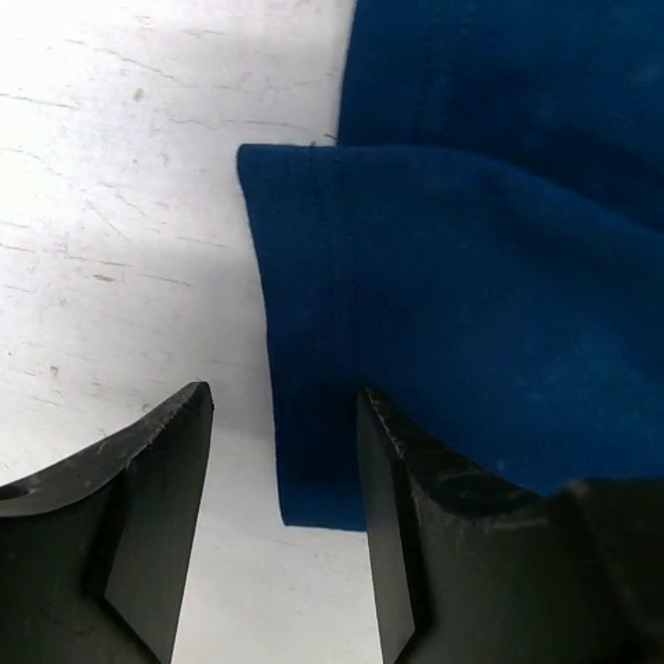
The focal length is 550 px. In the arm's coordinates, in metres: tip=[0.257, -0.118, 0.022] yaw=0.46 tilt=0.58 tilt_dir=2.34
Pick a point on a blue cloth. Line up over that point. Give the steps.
Blue cloth: pixel (515, 249)
Where the gripper would land: (288, 385)
Gap right in the picture ≈ 0.057 m
Gap up in the picture ≈ 0.042 m
Picture right, in the arm's axes = (cos(yaw), sin(yaw)) = (cos(0.46), sin(0.46)) = (0.896, 0.444)
Picture up, in the arm's axes = (-sin(yaw), cos(yaw)) = (-0.444, 0.896)
Move = gap right × picture right + gap up × picture up = 0.057 × (0.896, 0.444) + 0.042 × (-0.444, 0.896) = (0.032, 0.063) m
Goal = tip + move = (0.257, -0.118) + (0.032, 0.063) = (0.289, -0.055) m
Length of the move = √(0.032² + 0.063²) = 0.071 m
Lined up before the move (within 0.02 m)? 0.071 ≥ 0.02, so no
